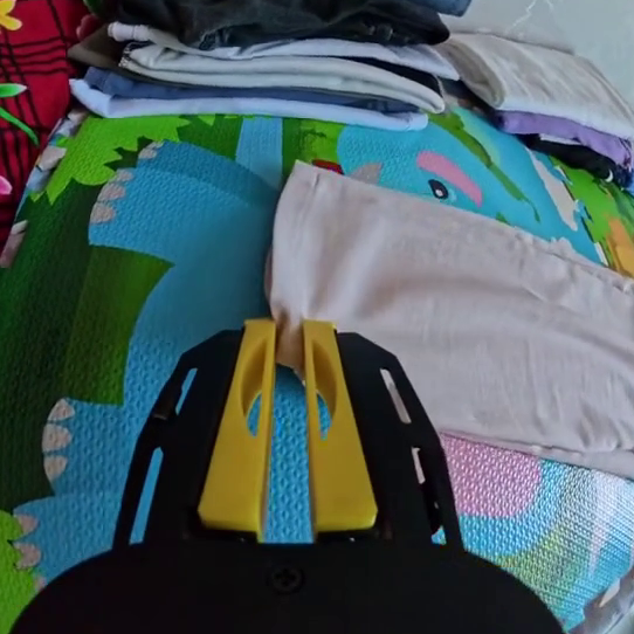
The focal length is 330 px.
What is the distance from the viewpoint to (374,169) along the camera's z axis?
0.369 m

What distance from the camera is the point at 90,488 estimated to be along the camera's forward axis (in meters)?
0.177

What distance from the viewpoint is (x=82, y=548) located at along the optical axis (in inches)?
6.23

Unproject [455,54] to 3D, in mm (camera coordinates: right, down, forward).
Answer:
(292, -532, 517)

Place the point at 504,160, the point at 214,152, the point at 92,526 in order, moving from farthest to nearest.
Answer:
the point at 504,160 > the point at 214,152 > the point at 92,526

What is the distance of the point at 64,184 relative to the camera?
10.12 inches

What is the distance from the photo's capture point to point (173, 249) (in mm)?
264

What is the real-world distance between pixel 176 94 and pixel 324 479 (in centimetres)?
41.8

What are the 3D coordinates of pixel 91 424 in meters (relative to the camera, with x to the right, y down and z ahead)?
(-0.159, 0.076, 0.193)

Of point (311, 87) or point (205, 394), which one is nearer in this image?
point (205, 394)

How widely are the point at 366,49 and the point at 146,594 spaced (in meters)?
0.447

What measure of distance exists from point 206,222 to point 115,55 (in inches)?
9.59

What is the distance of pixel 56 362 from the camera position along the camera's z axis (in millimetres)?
200

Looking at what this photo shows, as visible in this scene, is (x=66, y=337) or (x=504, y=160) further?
(x=504, y=160)

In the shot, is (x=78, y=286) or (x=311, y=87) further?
(x=311, y=87)

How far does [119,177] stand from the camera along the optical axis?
27.7cm

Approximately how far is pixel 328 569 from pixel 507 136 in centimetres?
69.4

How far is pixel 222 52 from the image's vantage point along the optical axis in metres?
0.274

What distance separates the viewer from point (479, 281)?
0.311m

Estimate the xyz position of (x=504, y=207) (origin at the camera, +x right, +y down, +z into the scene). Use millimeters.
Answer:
(265, -152, 411)

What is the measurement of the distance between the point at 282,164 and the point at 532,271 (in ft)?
1.025

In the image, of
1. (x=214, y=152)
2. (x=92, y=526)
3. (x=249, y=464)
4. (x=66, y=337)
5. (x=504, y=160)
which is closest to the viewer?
(x=249, y=464)

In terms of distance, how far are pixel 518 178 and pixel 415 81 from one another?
246 millimetres
